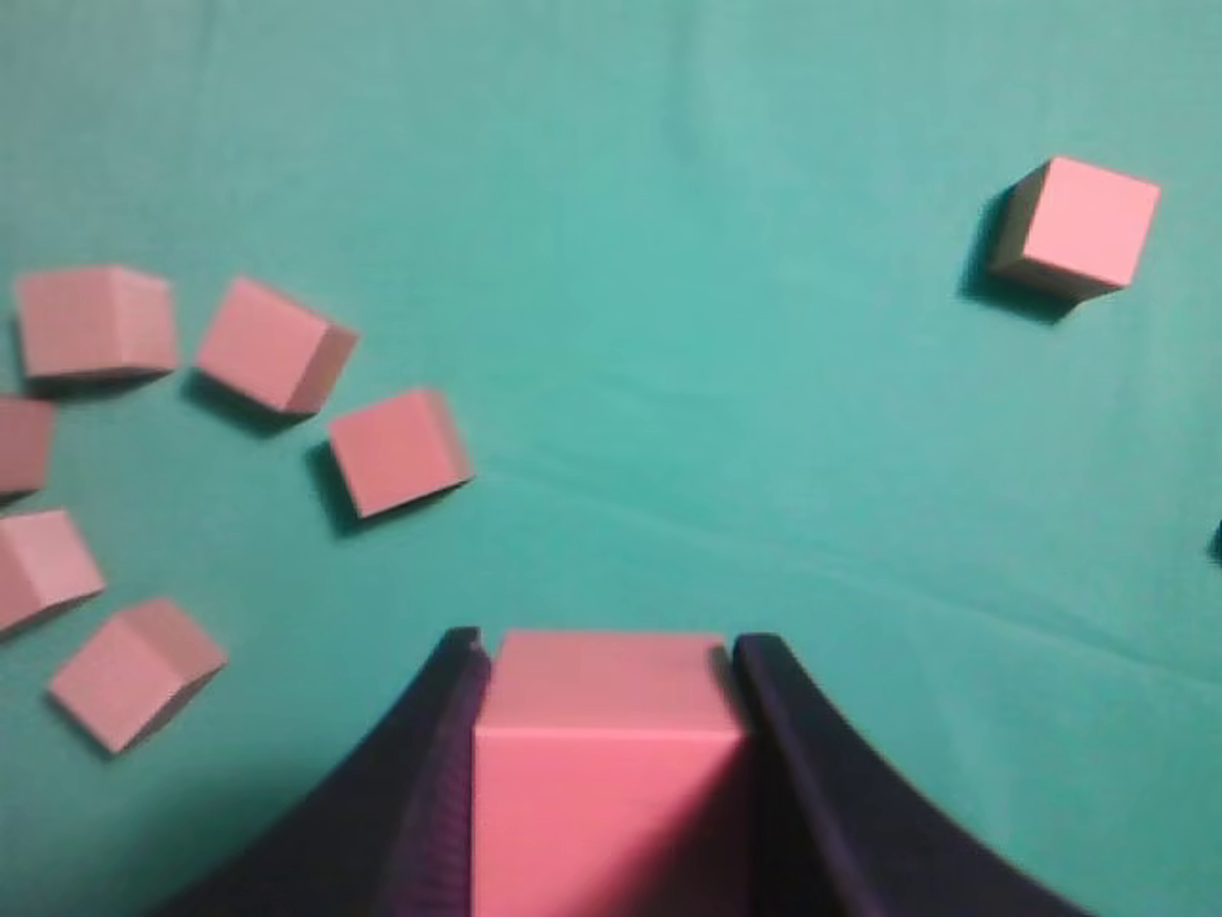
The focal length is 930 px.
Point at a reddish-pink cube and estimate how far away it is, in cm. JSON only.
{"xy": [96, 323], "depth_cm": 27.2}
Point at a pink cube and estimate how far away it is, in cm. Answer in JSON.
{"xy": [149, 658], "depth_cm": 27.5}
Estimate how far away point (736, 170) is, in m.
0.296
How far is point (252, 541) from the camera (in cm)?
29.9
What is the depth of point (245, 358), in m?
0.276
